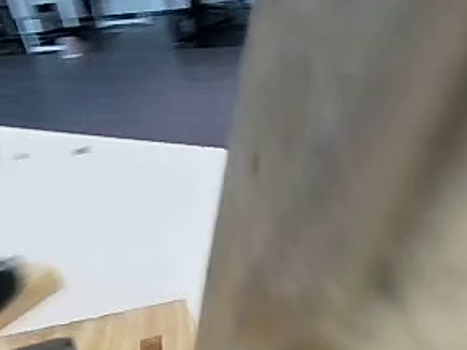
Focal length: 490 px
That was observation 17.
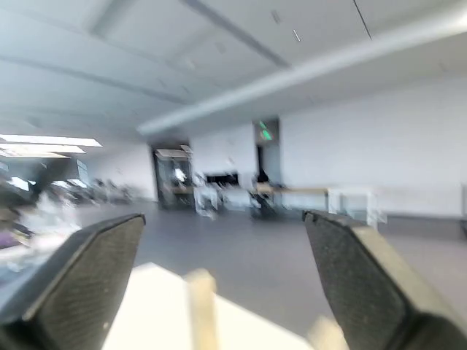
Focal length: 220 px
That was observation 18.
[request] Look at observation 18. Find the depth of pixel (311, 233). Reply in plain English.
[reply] 9.1 centimeters from the camera.
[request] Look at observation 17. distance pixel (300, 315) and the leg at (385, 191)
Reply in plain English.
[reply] That's roughly 2.0 centimeters.
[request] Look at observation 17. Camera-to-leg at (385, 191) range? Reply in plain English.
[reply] Depth: 5.0 centimeters.
